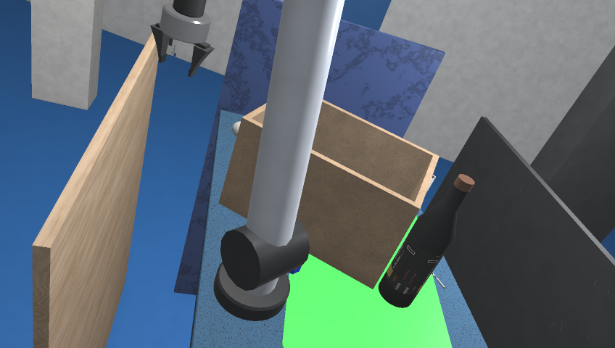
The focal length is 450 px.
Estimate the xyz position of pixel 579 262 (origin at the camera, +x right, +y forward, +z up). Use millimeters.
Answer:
(616, 1020, -200)

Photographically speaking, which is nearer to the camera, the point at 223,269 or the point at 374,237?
the point at 223,269

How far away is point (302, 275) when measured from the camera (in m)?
0.893

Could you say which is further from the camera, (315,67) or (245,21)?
(245,21)

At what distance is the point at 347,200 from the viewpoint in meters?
0.863

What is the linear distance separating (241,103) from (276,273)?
0.737 metres

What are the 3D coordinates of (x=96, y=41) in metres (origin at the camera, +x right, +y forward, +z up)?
(-1.167, 2.481, 0.731)

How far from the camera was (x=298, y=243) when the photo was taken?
2.466 ft

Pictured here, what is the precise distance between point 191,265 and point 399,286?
41.04 inches

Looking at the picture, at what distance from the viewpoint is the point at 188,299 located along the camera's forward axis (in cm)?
177.6

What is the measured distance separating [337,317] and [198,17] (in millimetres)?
593

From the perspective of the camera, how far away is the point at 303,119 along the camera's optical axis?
2.049 ft

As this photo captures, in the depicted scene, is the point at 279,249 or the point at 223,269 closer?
the point at 279,249

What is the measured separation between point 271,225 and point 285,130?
0.159 metres

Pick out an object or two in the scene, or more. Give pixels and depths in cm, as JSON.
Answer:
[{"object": "bottle", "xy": [423, 247], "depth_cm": 82.5}]

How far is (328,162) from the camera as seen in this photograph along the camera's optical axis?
0.845 metres

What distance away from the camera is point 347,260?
920 mm

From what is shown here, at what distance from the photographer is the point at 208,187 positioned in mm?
1509
